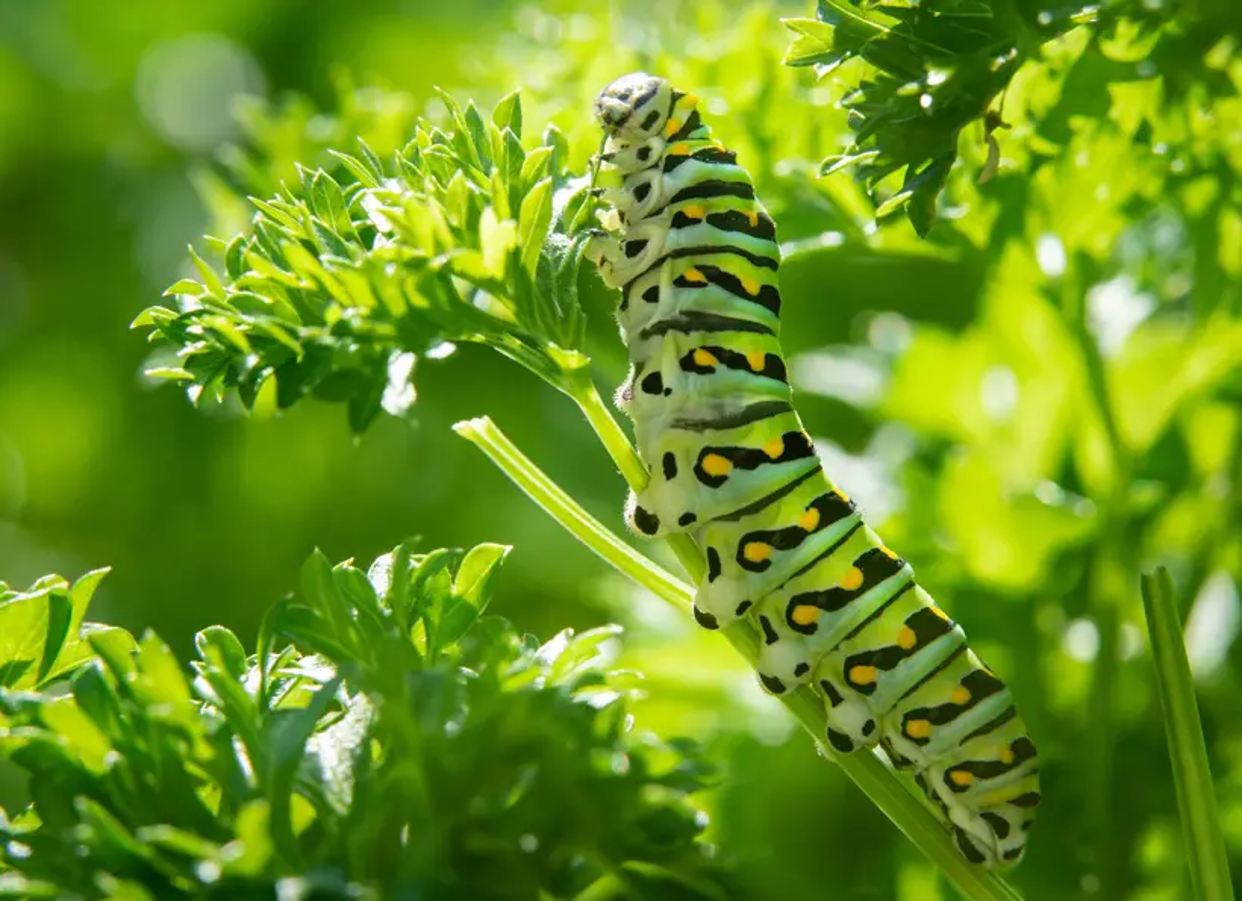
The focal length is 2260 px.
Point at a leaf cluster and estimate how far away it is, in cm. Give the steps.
Pixel: (386, 273)
Opposite edges: (150, 373), (583, 197)
Apparent span = sqrt((583 - 150)^2 + (373 - 197)^2) = 467 px
Physical span ≈ 2.4 cm
Distance = focal length * physical span / apparent span = 2260 * 2.4 / 467 = 11.6 cm
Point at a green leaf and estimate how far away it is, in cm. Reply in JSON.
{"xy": [471, 589], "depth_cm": 11.6}
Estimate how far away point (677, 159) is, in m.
0.130
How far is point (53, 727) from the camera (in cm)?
10.8
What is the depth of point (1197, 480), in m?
0.158
